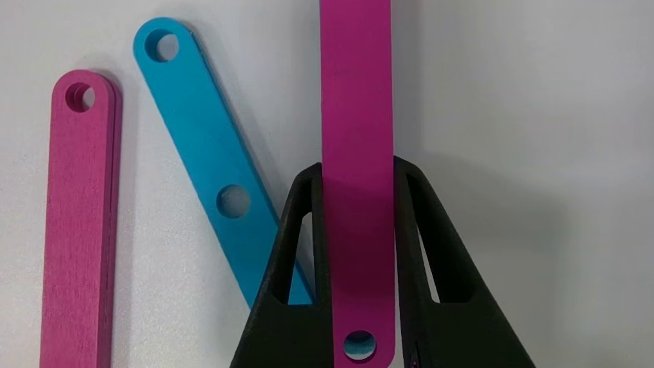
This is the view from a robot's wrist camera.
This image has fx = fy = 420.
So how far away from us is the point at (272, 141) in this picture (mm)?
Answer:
Roughly 131 mm.
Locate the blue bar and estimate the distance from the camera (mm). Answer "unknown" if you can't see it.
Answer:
(199, 130), 124 mm
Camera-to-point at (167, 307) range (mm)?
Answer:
Roughly 130 mm.
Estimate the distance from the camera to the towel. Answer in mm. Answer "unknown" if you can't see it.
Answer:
unknown
